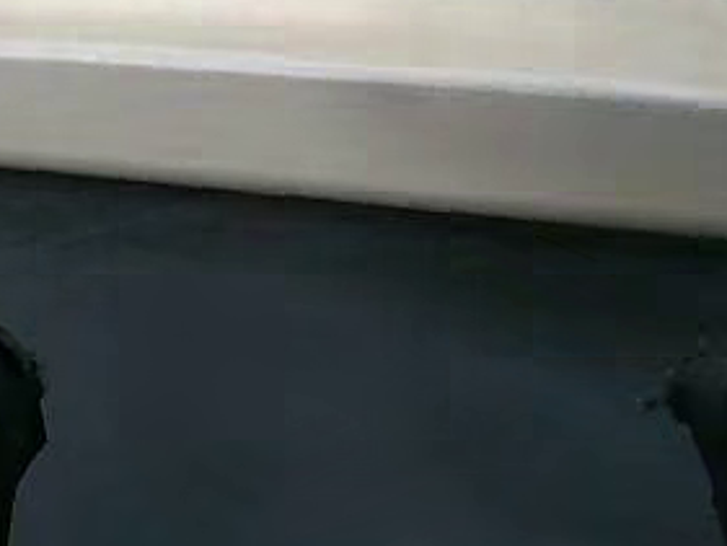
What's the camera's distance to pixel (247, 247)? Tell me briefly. Its depth is about 23.3 cm.
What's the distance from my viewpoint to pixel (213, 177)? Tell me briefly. Approximately 24.2 cm.
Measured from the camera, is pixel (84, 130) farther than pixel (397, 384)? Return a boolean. True
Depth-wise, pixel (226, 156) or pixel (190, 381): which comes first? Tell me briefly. pixel (190, 381)
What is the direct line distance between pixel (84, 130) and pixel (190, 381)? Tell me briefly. The distance is about 7.3 cm.
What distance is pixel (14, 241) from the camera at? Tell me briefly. Estimated at 24.1 cm.
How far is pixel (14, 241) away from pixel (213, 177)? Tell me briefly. 4.9 cm or so.
